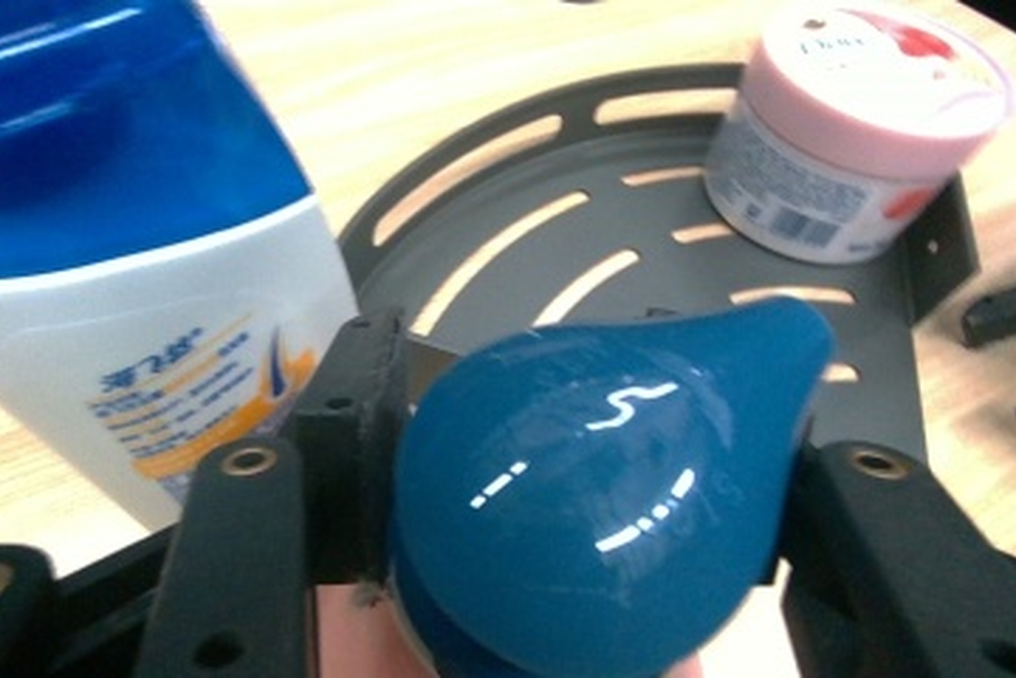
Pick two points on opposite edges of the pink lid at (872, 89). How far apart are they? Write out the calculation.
Physical span ≈ 8.8 cm
Edge pixels: (759, 44), (990, 136)
Span in pixels = √((990 - 759)² + (136 - 44)²) = 249 px
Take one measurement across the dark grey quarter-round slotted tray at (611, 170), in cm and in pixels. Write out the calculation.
Physical span ≈ 21.9 cm
Edge pixels: (413, 162), (944, 296)
Span in pixels = √((944 - 413)² + (296 - 162)²) = 548 px
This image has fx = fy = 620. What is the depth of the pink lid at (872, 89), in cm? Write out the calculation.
Distance = focal length × physical span / span in pixels = 620 × 8.8 / 249 = 21.9 cm
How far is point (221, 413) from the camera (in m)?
0.10
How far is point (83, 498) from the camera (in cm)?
19.4
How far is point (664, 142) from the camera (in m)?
0.32
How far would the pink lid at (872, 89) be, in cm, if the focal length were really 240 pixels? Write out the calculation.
Distance = focal length × physical span / span in pixels = 240 × 8.8 / 249 = 8.5 cm
